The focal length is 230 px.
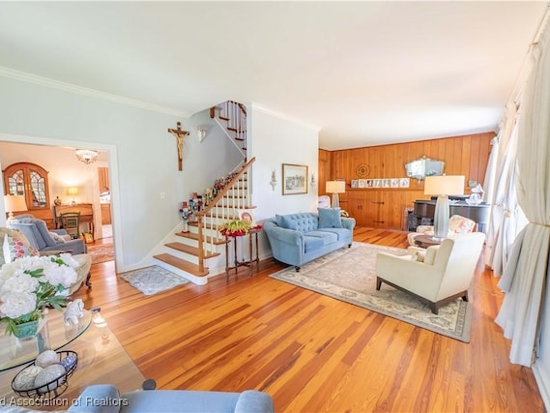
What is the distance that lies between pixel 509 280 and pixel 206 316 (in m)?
2.82

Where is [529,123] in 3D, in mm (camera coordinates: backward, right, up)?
(-1983, 2024, 666)

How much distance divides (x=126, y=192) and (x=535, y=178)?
4.88 metres

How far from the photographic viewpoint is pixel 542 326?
71.7 inches

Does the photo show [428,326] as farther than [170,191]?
No

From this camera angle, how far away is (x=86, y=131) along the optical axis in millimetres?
3293

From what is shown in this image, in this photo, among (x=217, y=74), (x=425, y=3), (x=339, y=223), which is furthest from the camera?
(x=339, y=223)

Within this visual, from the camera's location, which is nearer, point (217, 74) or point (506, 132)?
point (217, 74)

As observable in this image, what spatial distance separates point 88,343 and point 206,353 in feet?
3.08

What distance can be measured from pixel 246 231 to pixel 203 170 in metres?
2.10

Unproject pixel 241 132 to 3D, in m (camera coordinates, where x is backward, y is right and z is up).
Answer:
(-5.26, -0.80, 1.68)

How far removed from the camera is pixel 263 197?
4.46 m

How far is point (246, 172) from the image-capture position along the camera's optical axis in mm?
4325

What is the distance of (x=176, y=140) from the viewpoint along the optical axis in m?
4.39

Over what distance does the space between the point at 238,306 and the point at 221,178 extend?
3228mm

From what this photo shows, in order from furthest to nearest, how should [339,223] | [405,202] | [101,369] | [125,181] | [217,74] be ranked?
[405,202] > [339,223] > [125,181] > [217,74] > [101,369]

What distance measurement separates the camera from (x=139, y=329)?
2304 mm

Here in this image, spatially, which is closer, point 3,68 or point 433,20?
point 433,20

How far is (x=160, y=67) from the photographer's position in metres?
2.68

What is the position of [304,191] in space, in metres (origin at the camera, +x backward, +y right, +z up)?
(-5.54, 0.68, 0.34)

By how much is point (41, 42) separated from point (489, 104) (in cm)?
647

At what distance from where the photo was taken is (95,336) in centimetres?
189

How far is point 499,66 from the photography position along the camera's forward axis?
298cm
